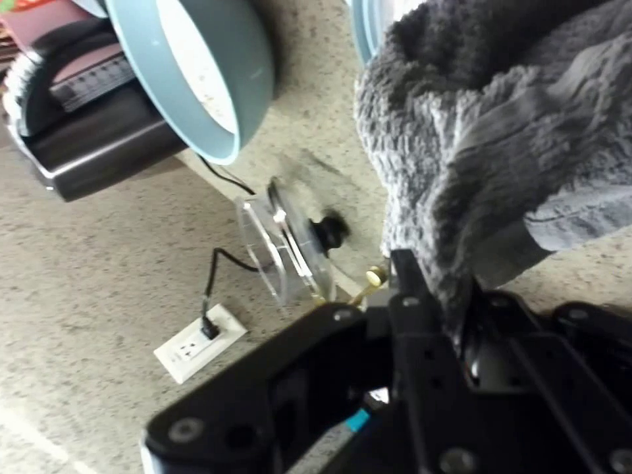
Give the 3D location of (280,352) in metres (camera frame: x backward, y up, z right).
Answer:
(-0.107, -0.026, -0.008)

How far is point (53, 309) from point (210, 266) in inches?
10.16

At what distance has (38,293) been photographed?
0.793m

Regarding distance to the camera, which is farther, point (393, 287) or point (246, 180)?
point (246, 180)

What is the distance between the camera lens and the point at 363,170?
0.510 m

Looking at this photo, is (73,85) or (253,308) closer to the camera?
(73,85)

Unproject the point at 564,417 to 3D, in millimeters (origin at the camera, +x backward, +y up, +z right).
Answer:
(-78, -30, 41)

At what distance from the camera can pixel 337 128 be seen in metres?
0.503

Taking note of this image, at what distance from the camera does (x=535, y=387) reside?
0.090 m

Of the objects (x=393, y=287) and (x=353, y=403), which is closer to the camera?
(x=353, y=403)

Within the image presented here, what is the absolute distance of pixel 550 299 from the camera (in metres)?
0.405

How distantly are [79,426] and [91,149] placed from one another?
0.361 meters

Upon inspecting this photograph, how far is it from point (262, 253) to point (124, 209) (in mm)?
351

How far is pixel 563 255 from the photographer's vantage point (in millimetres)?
365

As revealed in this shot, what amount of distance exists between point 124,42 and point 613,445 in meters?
0.595

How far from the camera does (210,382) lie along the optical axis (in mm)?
99

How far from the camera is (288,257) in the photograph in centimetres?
55.0
